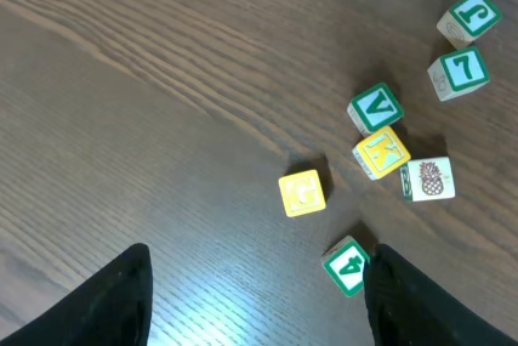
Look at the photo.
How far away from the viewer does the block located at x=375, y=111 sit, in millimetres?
299 mm
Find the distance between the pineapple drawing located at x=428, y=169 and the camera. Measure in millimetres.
287 mm
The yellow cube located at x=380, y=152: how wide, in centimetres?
3.3 cm
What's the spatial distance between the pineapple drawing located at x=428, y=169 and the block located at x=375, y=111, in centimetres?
5.7 cm
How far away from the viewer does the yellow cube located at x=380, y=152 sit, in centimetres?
29.4 cm
